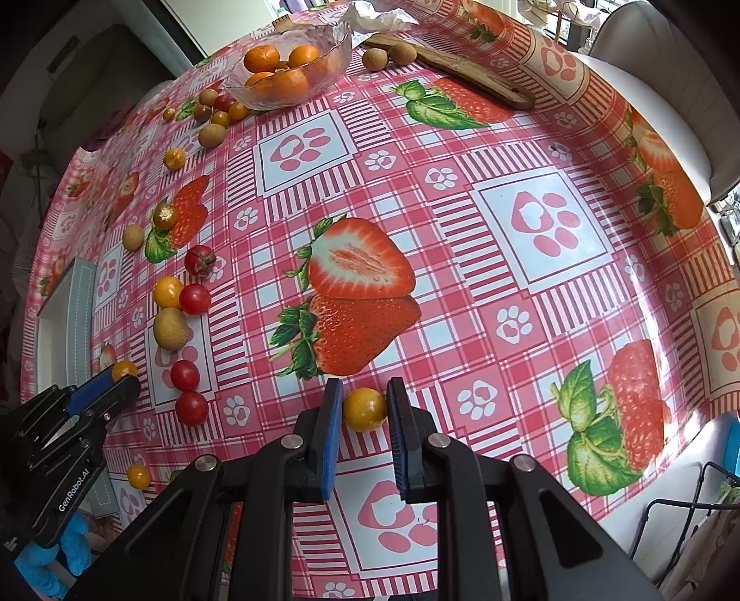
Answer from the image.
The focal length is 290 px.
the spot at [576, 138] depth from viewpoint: 133mm
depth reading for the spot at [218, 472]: 60mm
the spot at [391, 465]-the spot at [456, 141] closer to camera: the spot at [391, 465]
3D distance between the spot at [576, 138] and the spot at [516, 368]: 177mm
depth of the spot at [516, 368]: 119mm
